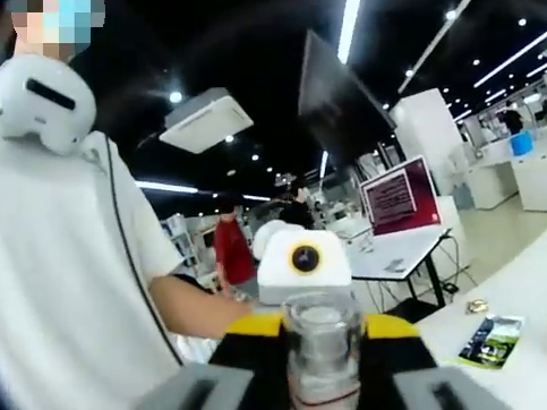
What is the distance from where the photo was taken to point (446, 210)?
5.533 ft

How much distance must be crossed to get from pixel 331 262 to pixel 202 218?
20.383 feet

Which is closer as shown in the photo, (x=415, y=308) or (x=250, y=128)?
(x=415, y=308)

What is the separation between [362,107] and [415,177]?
0.30 meters

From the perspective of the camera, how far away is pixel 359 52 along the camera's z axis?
254.1cm

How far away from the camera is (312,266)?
17.7 cm

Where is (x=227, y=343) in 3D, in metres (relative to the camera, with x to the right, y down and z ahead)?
(-0.019, 0.050, 0.076)

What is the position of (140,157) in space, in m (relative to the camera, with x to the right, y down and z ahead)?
(-2.210, -0.748, 3.407)

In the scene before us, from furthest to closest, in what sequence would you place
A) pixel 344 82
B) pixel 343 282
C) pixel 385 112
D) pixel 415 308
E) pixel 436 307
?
pixel 415 308
pixel 436 307
pixel 344 82
pixel 385 112
pixel 343 282

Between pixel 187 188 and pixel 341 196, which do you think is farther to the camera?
pixel 187 188

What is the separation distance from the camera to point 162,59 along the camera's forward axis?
5.835 ft

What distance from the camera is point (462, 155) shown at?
293.6 centimetres

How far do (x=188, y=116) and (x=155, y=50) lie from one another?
880 millimetres

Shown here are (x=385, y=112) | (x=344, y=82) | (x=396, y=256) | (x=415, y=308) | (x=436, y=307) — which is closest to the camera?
(x=385, y=112)

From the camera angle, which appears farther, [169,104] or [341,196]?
[341,196]

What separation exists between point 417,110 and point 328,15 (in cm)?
301.9

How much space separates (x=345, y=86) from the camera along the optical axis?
548 mm

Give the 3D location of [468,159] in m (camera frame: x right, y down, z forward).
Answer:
(3.131, -0.790, 2.863)

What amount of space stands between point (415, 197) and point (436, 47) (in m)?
3.59

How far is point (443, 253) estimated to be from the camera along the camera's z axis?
1.71 meters

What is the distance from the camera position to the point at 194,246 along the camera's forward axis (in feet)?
18.00

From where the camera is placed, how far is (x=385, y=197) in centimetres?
79.7

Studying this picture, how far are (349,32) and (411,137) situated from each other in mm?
3119
